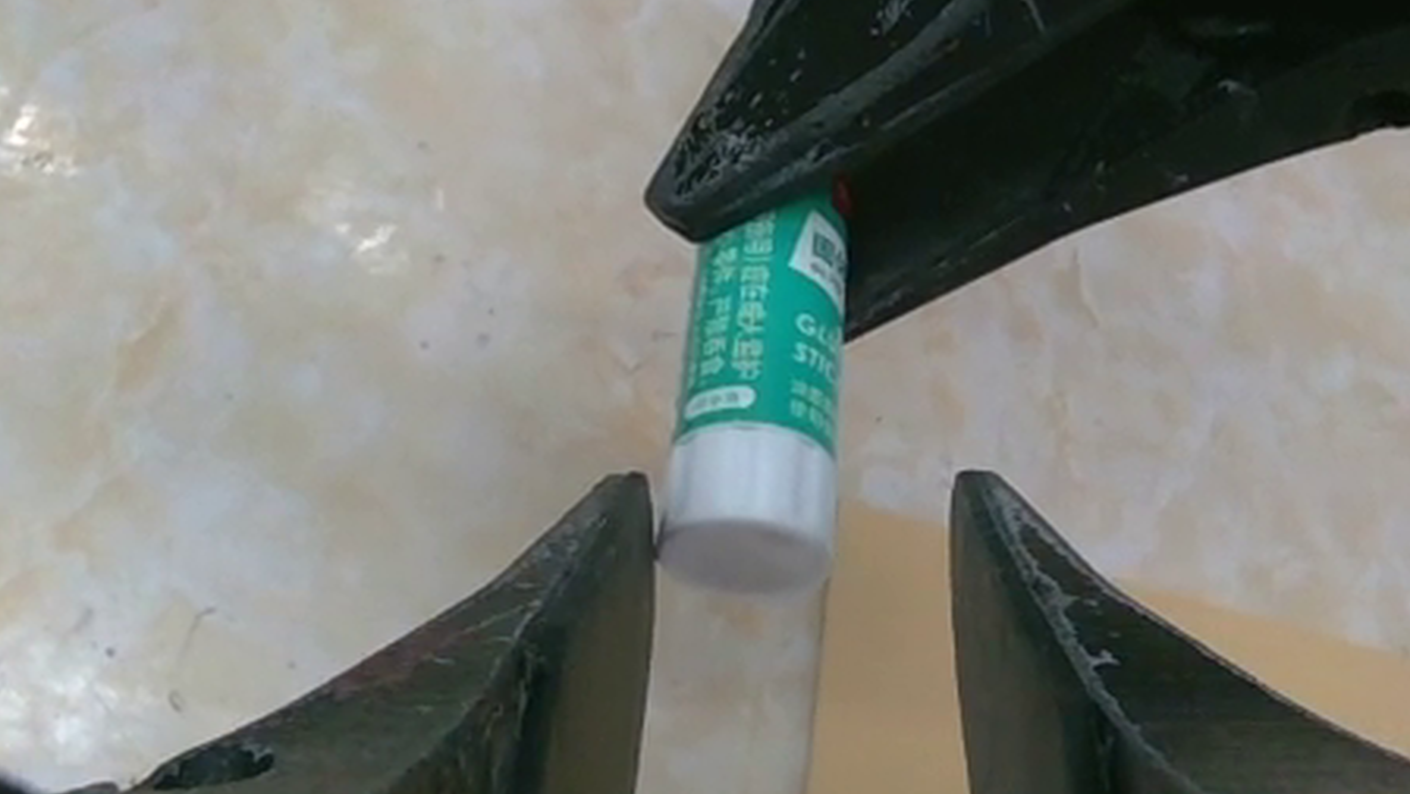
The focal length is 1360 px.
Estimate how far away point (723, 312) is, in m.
0.158
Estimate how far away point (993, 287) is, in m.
0.406
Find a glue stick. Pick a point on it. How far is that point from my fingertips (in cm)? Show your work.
Where the fingertips would meet: pixel (803, 511), depth ≈ 14.9 cm
Glue stick: pixel (752, 500), depth ≈ 14.3 cm
Ahead = object depth − fingertip depth = 14.3 − 14.9 = -0.6 cm
Right of the fingertips ≈ -0.5 cm
Down from the fingertips ≈ -0.2 cm
Straight-line distance = √(ahead² + right² + down²) = √((-0.6)² + (-0.5)² + (-0.2)²) = 0.8 cm
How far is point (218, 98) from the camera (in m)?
0.317
